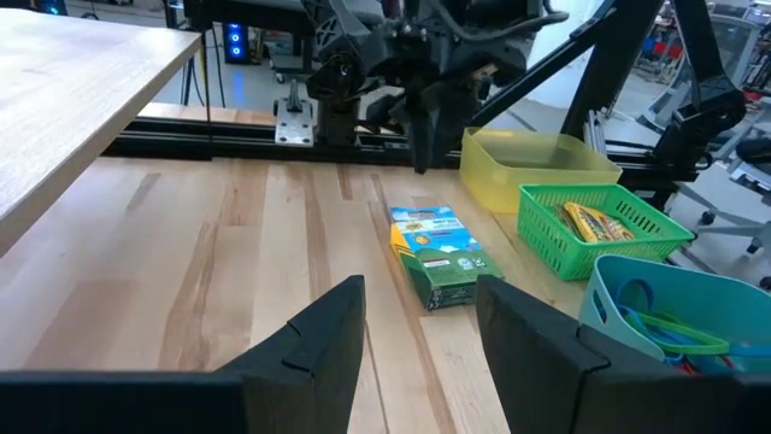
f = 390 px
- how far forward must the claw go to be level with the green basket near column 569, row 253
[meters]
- 0.242 m
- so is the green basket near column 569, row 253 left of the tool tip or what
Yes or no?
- no
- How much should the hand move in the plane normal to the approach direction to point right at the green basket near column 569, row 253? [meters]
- right: 0.161 m and down: 0.101 m
